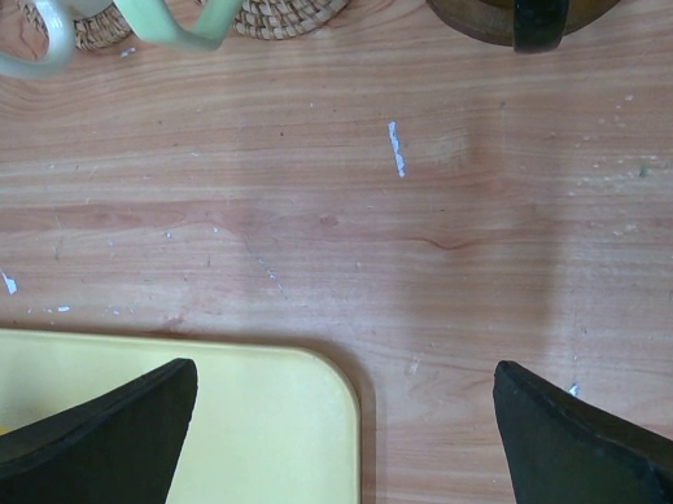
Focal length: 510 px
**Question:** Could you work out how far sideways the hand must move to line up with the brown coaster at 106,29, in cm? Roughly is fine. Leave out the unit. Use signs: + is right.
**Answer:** -13

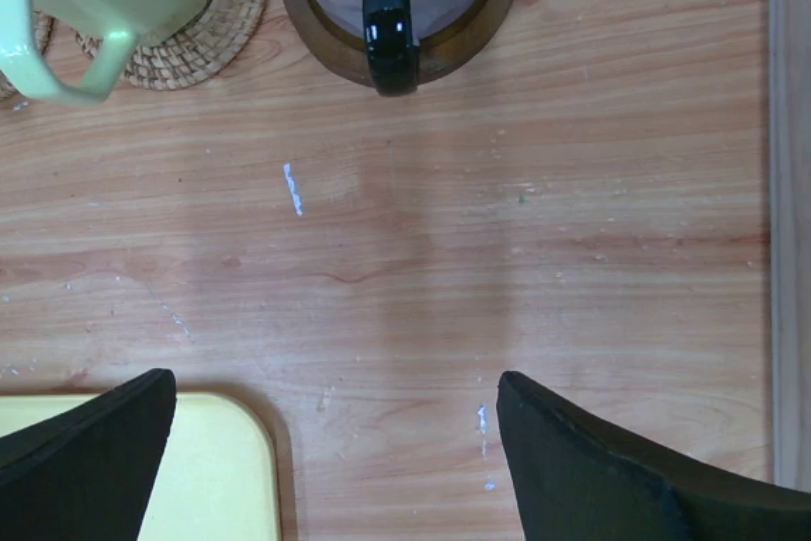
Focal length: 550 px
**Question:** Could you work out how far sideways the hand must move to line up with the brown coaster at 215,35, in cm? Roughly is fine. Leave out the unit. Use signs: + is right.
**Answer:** -6

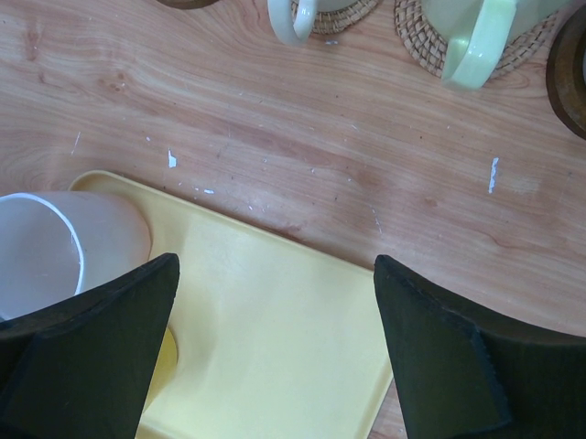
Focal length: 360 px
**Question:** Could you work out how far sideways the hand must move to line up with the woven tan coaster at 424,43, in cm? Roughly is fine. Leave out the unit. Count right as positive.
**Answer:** +10

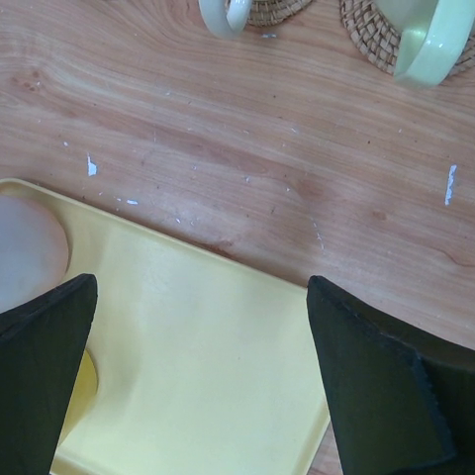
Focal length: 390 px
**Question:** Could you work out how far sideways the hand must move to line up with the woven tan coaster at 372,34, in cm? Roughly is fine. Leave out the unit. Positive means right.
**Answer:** +11

